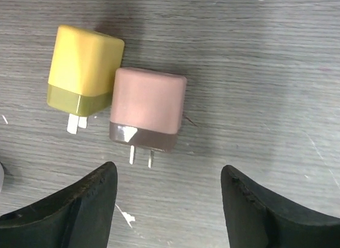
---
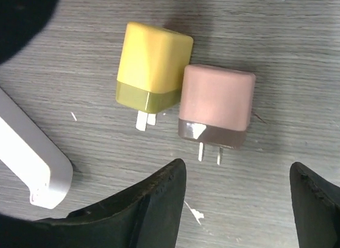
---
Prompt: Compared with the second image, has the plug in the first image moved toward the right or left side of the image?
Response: left

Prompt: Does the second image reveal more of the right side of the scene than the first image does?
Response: no

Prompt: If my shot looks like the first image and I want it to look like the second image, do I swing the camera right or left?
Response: left

